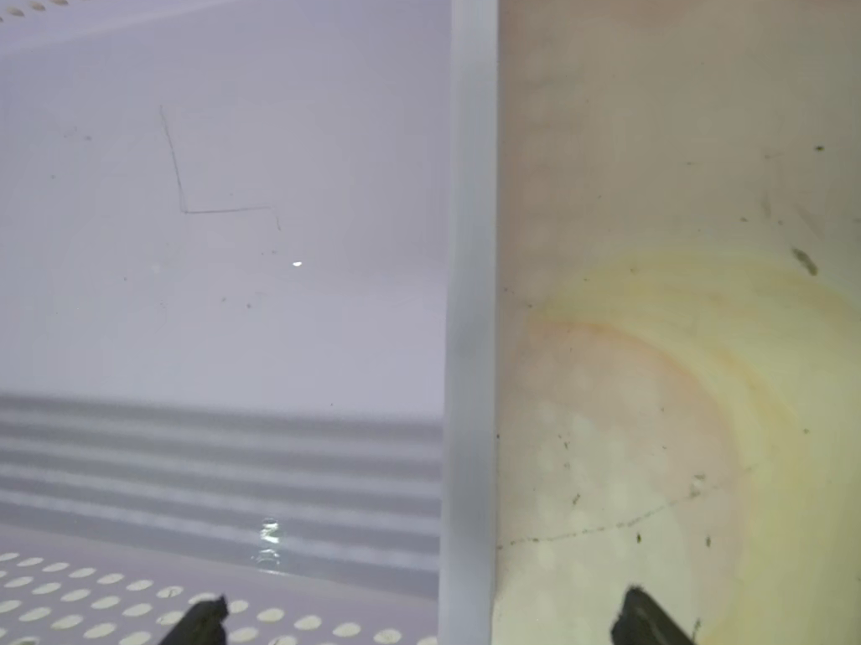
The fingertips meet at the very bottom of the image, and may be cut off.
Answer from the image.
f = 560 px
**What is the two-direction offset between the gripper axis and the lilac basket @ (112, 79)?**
149 mm to the left / 58 mm up

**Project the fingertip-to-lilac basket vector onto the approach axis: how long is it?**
approx. 227 mm

